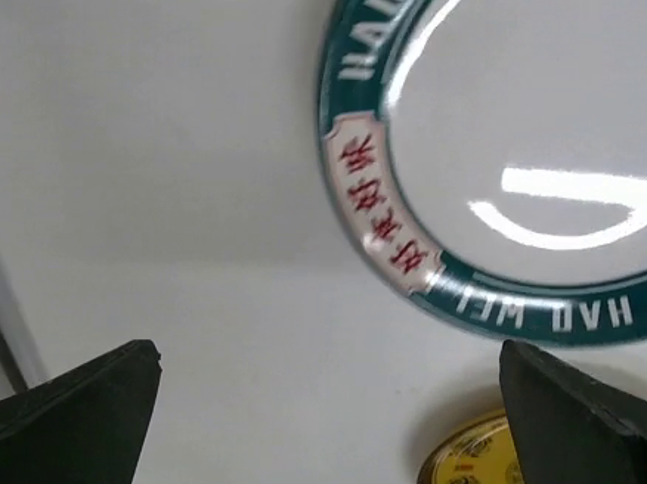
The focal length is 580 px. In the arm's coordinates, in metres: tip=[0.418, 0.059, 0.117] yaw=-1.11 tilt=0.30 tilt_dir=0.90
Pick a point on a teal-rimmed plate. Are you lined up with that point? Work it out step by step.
Teal-rimmed plate: pixel (520, 140)
Spot straight below the gripper: (357, 211)
Error right in the image ≈ 0.056 m
Error up in the image ≈ 0.023 m
Image right, in the arm's axes = (cos(yaw), sin(yaw)) = (cos(-1.11), sin(-1.11)) = (0.445, -0.896)
Image up, in the arm's axes = (-sin(yaw), cos(yaw)) = (0.896, 0.445)
Move = error right × image right + error up × image up = 0.056 × (0.445, -0.896) + 0.023 × (0.896, 0.445) = (0.046, -0.040) m
Goal = tip + move = (0.418, 0.059) + (0.046, -0.040) = (0.464, 0.019) m
Distance to move = √(0.046² + (-0.040)²) = 0.061 m
Lined up (within 0.02 m)? 0.061 ≥ 0.02, so no
